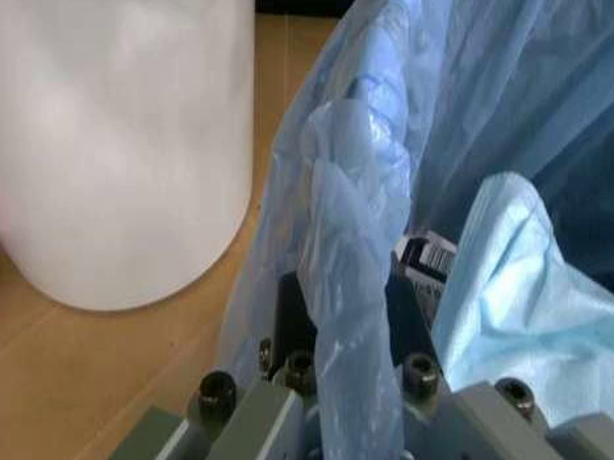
**Question:** Checking: how far is the surface at (x=530, y=78) from my camera right now? (Unit: meters)
**Answer:** The camera is 0.193 meters from the surface at (x=530, y=78).

**Question:** Calculate the distance from the surface at (x=257, y=166) to the surface at (x=116, y=170). (Unit: meters)
**Answer:** About 0.277 meters apart.

**Question:** Which one is more in the foreground, the surface at (x=257, y=166) or the surface at (x=92, y=133)?
**Answer:** That's the surface at (x=92, y=133).

**Question:** What's the spatial distance between the surface at (x=593, y=301) and the surface at (x=530, y=78)? (Unit: meters)
**Answer:** It's about 0.078 meters.

**Question:** How far off is the surface at (x=116, y=170) from whoever took this picture? (Unit: meters)
**Answer:** Looks like 0.375 meters.

**Question:** Is the surface at (x=497, y=331) nearer to the point the photo was taken from than the surface at (x=470, y=141)?
**Answer:** yes

**Question:** Is distance camera to the surface at (x=593, y=301) smaller than 0.07 meters?
**Answer:** no

**Question:** How far would I have to move to get from the surface at (x=92, y=133) to the surface at (x=470, y=141) in a straight line? (Unit: meters)
**Answer:** roughly 0.290 meters

